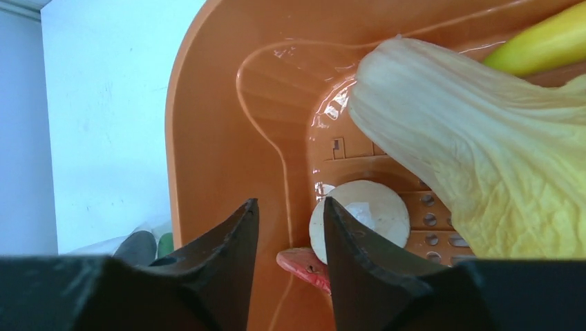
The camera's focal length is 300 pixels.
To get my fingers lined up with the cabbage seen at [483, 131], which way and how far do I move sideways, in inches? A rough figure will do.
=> 4 inches right.
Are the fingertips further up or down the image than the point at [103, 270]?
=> Up.
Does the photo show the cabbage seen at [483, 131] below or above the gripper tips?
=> Above.
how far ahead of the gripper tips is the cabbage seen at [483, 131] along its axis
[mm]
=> About 25 millimetres.
